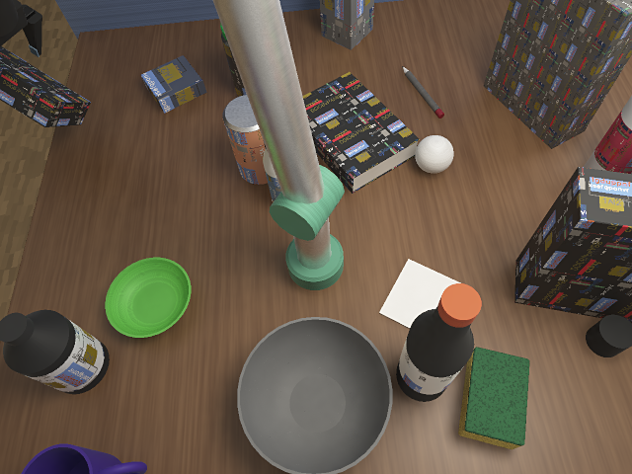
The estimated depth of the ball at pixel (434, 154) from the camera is 67.2 centimeters.
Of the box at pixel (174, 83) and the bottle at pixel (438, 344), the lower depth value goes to the bottle.
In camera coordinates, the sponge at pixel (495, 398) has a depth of 51.7 centimeters.
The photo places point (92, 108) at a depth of 82.2 centimeters.
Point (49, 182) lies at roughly 74.9 centimeters from the camera.
